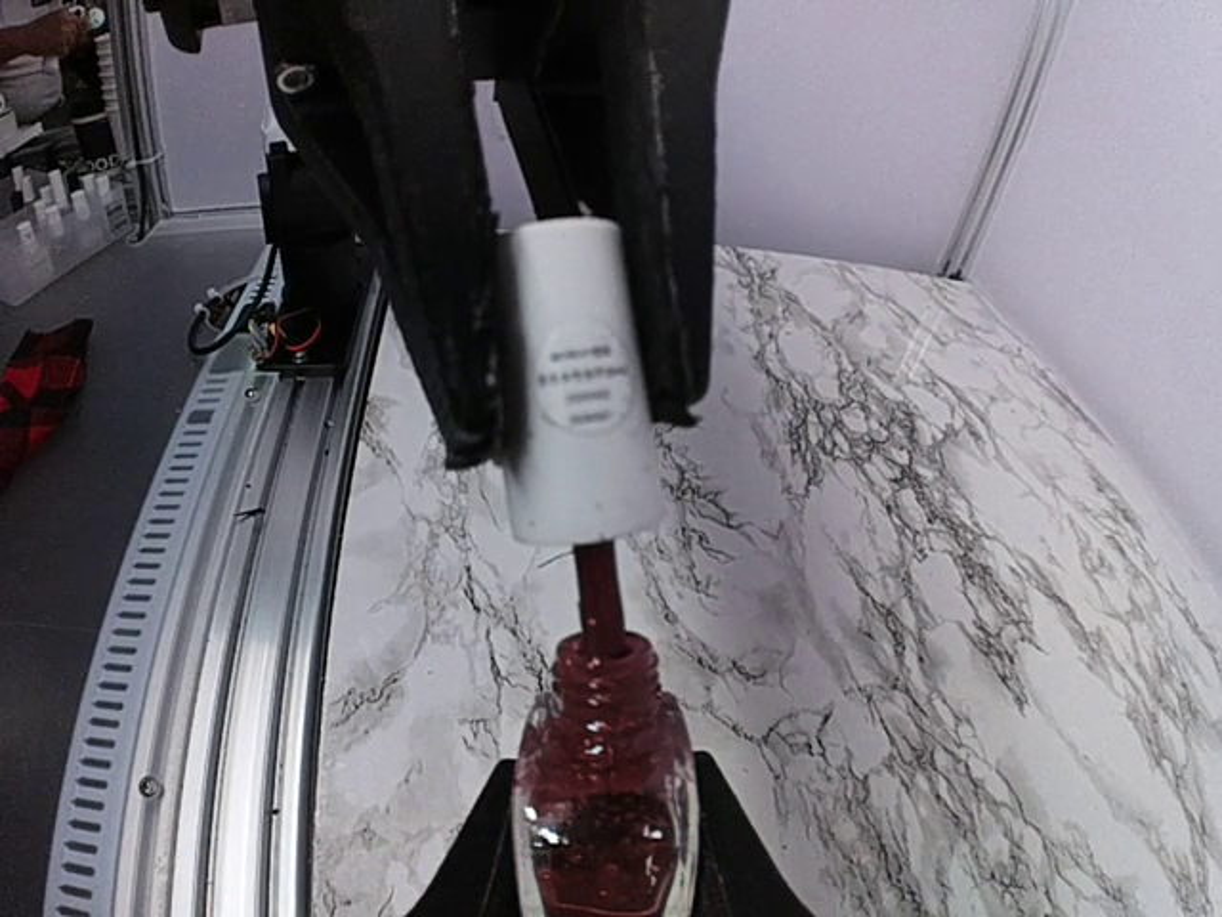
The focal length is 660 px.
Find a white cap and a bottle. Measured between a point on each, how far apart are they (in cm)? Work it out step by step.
White cap: pixel (579, 459), depth ≈ 5.9 cm
Bottle: pixel (604, 778), depth ≈ 6.4 cm
Difference across the image ≈ 3.4 cm
Depth difference = 6.4 − 5.9 = 0.5 cm
Straight-line distance = √(difference across the image² + depth difference²) = √(3.4² + 0.5²) = 3.4 cm
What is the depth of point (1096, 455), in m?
0.521
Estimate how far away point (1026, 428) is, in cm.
53.1
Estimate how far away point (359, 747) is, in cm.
26.4
